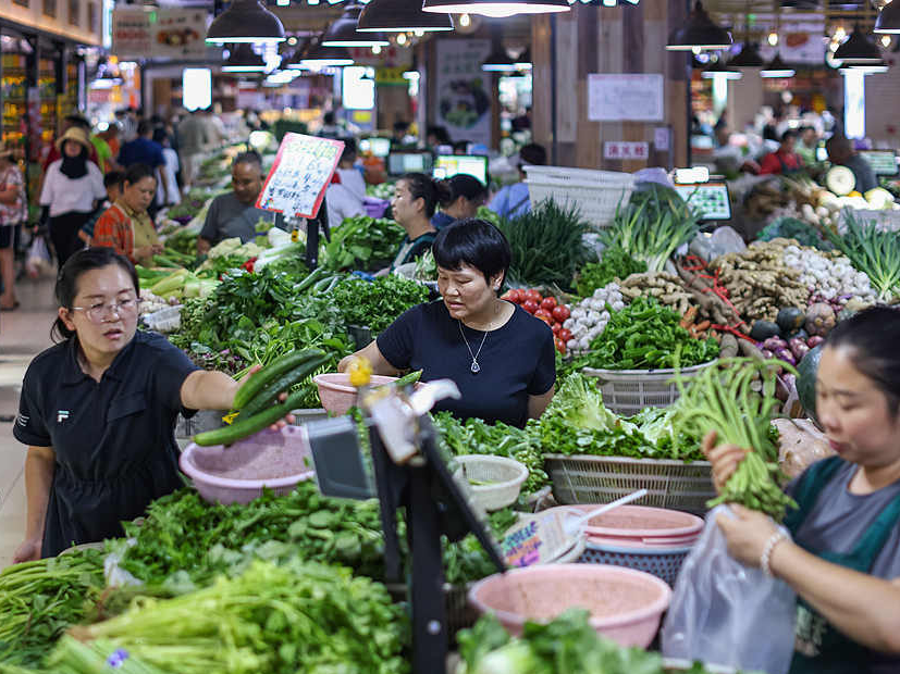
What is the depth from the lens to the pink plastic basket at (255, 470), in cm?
265.6
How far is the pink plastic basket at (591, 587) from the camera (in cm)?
201.6
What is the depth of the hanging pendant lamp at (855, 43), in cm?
850.8
